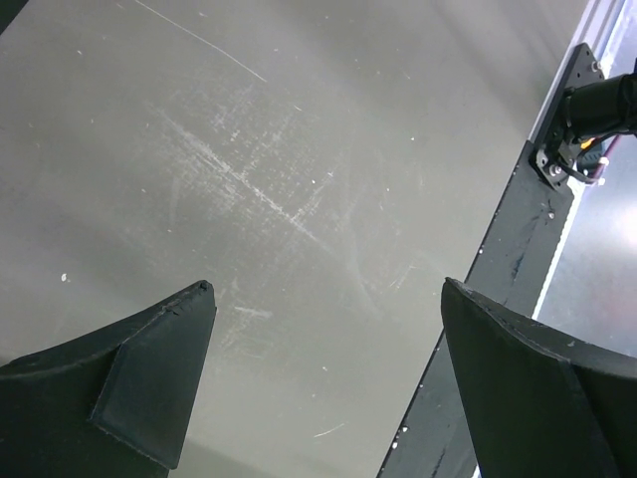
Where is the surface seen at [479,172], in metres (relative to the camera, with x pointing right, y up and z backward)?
(0.159, 0.068, -0.395)

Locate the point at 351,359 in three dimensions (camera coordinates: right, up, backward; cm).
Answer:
(2.3, -9.7, -31.4)

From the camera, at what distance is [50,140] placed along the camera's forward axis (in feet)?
0.674

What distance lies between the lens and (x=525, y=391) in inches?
3.33

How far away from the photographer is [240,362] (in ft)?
0.866

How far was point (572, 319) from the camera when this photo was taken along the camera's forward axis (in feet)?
1.630

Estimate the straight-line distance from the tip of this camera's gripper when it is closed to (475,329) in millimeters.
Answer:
57

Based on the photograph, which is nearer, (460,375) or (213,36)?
(460,375)

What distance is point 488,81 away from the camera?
0.402 meters

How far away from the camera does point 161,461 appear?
10.3 centimetres

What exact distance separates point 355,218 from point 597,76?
43.4 cm

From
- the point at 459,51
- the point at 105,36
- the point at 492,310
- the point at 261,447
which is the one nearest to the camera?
the point at 492,310

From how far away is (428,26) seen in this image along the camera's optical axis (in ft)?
1.163

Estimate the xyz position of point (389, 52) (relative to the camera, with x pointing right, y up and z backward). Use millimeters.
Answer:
(56, 160, -330)

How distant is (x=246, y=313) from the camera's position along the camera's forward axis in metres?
0.266

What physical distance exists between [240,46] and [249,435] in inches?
10.49

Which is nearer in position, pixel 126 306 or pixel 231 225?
pixel 126 306

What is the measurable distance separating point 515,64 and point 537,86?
1.92 inches

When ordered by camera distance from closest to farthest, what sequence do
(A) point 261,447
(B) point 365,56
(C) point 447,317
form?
(C) point 447,317
(A) point 261,447
(B) point 365,56

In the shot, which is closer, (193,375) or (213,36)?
(193,375)

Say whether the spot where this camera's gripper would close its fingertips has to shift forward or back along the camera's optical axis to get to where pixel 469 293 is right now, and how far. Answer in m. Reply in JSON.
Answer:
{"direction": "back", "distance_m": 0.025}

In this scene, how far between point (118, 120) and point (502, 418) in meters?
0.235

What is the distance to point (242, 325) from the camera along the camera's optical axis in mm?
264

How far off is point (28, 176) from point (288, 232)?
154 millimetres

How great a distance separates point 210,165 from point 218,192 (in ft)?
0.059

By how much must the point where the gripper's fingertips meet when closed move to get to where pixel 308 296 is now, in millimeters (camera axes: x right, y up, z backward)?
(-13, -23, -142)

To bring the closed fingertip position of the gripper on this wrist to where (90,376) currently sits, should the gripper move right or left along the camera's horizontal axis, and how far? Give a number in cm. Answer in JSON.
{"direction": "left", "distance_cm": 4.5}
